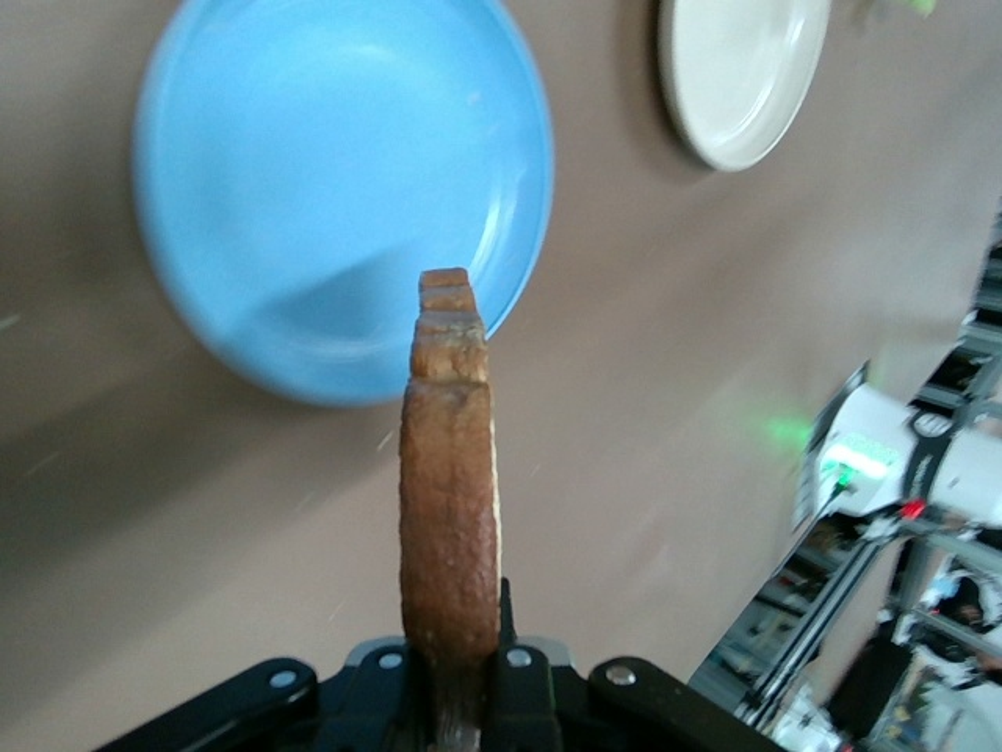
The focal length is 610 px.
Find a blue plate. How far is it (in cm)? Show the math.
Position in the image: (335, 148)
Opposite edges: (136, 202), (550, 202)
Apparent span = 550 - 136 = 414 px
Actual span ≈ 19.8 cm
Distance = focal length × actual span / apparent span = 610 × 19.8 / 414 = 29.2 cm
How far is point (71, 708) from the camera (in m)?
0.28
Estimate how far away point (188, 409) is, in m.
0.27
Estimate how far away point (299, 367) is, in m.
0.28
